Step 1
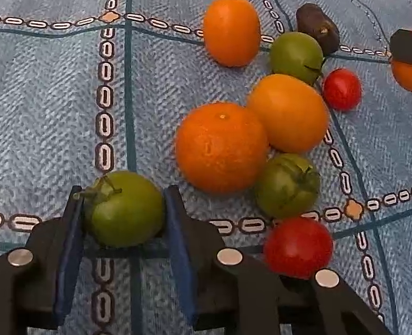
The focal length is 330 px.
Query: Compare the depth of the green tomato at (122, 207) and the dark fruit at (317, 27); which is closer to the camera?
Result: The green tomato.
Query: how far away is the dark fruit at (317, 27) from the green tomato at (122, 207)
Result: 188 mm.
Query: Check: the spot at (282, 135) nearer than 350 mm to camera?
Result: Yes.
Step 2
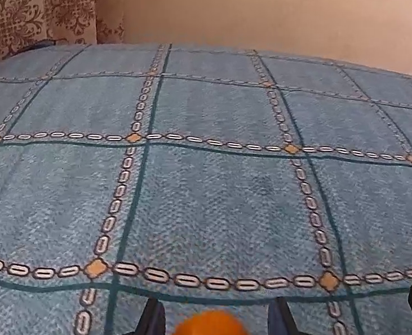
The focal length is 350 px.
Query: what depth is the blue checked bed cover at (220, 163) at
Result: 257 mm.
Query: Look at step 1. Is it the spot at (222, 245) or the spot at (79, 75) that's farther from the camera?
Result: The spot at (79, 75).
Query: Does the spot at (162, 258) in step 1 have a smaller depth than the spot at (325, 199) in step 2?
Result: Yes.
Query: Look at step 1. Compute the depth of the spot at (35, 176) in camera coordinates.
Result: 123 mm.
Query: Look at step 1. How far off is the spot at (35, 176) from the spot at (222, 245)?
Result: 84 mm.
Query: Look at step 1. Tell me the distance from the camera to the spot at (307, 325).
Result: 70 mm.
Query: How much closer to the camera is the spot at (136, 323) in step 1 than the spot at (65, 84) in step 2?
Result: 237 mm.
